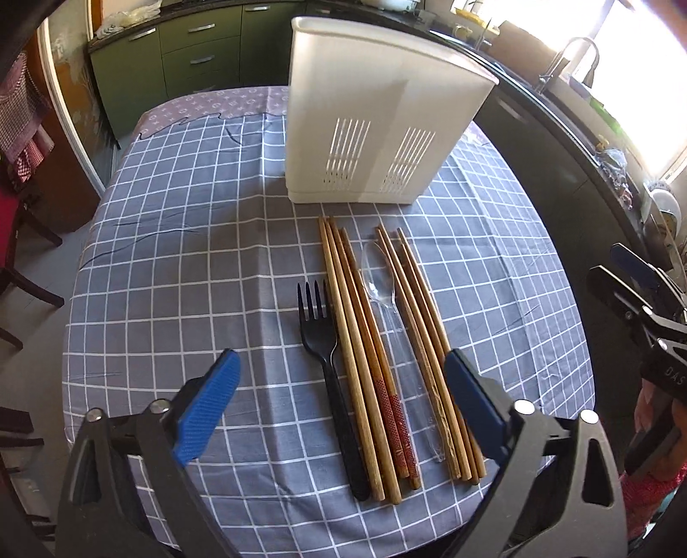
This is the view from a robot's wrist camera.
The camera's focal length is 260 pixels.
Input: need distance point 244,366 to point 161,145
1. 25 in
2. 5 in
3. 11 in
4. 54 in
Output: 3
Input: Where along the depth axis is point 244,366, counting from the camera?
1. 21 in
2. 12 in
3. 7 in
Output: 3
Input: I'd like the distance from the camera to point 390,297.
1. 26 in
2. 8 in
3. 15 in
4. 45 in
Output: 2
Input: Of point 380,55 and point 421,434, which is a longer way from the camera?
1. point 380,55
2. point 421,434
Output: 2
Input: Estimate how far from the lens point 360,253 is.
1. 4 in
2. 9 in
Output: 2
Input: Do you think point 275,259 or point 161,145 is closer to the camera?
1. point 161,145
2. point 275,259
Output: 2
